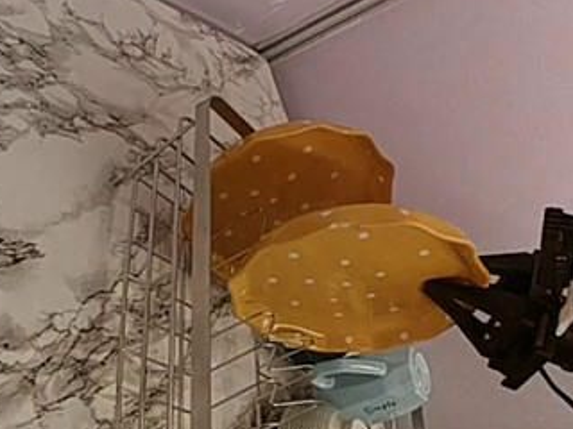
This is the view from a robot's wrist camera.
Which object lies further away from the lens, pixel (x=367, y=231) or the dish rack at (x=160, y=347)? the dish rack at (x=160, y=347)
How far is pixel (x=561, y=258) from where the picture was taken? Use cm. 36.4 cm
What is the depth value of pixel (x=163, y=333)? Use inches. 19.1 in
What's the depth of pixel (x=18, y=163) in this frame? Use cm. 40.4 cm
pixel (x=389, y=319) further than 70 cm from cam no
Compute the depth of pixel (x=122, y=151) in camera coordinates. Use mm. 523 mm
